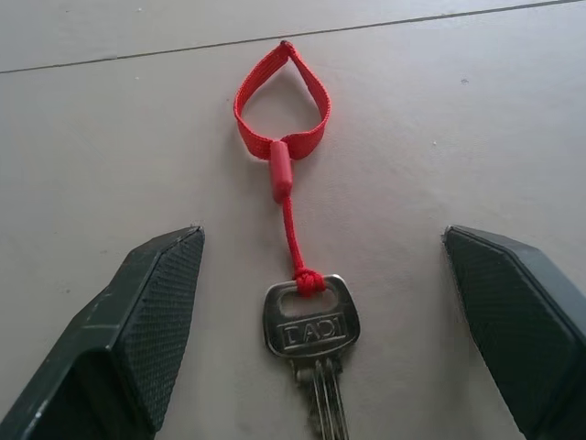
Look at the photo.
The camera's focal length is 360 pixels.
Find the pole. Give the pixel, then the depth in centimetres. not in this picture
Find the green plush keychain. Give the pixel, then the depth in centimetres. not in this picture
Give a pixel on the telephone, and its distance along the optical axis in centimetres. no telephone in this image
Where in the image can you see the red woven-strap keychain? (283, 118)
